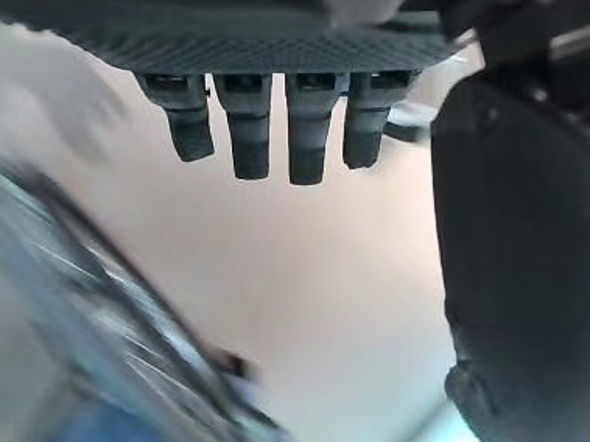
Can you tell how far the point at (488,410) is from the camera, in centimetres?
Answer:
Roughly 8.7 centimetres from the viewpoint.
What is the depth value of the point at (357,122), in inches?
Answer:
Approximately 6.2 inches.
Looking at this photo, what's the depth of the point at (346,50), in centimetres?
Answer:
It's 7.6 centimetres away.
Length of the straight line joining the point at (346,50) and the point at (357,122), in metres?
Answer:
About 0.082 metres apart.
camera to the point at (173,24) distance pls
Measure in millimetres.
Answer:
Roughly 64 millimetres.
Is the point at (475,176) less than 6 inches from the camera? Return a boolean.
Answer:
True
